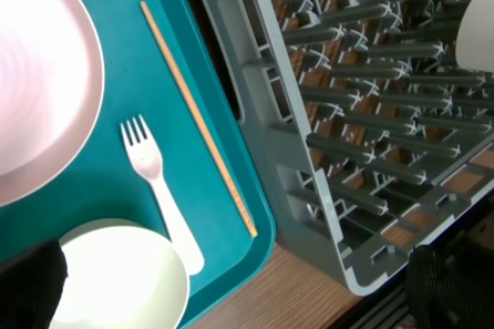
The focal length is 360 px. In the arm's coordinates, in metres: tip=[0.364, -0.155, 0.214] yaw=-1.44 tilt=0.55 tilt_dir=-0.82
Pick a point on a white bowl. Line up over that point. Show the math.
White bowl: at (121, 279)
Going straight down, the gripper lands at: (113, 135)
Gap right in the picture ≈ -0.002 m
Gap up in the picture ≈ -0.114 m
Picture right, in the arm's axes = (cos(yaw), sin(yaw)) = (cos(-1.44), sin(-1.44)) = (0.130, -0.991)
Picture up, in the arm's axes = (-sin(yaw), cos(yaw)) = (0.991, 0.130)
Move = gap right * picture right + gap up * picture up = -0.002 * (0.130, -0.991) + (-0.114) * (0.991, 0.130) = (-0.113, -0.013) m
Goal = tip + move = (0.364, -0.155) + (-0.113, -0.013) = (0.251, -0.168) m
Length of the move = sqrt((-0.113)^2 + (-0.013)^2) = 0.114 m
Already lined up (within 0.02 m)? 0.114 >= 0.02, so no
